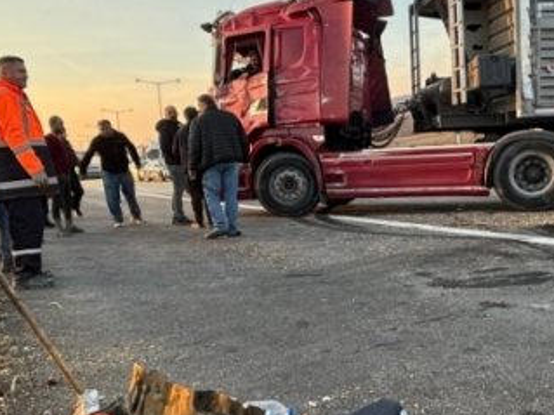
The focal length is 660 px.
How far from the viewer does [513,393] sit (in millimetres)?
2832

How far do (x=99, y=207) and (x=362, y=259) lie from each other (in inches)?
473

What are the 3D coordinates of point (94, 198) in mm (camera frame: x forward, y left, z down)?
(22137, 6290, -286)

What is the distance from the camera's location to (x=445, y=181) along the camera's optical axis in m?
9.58

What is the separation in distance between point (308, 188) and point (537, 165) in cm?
309

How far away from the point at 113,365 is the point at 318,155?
262 inches

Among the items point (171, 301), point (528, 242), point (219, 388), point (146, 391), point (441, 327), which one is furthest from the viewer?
point (528, 242)

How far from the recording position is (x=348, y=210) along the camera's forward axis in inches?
426

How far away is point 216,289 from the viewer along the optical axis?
5197mm

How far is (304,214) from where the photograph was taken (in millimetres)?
10071

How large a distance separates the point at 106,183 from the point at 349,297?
6609mm

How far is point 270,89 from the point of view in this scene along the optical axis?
380 inches

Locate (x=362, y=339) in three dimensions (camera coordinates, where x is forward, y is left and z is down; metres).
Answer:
(3.67, -0.46, 0.73)

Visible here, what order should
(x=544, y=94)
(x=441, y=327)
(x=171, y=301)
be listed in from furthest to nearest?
(x=544, y=94)
(x=171, y=301)
(x=441, y=327)

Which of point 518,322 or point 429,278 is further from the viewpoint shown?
point 429,278

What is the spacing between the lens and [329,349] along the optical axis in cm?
352

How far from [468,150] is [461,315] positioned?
5761mm

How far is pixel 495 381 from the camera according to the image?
2976 millimetres

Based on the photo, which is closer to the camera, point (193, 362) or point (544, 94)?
point (193, 362)

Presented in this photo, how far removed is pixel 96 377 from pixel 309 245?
4.10 m

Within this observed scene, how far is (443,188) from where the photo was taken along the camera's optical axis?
31.5ft

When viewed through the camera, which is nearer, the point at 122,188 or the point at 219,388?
the point at 219,388

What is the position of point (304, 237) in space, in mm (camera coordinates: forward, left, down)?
(7831, -306, 357)
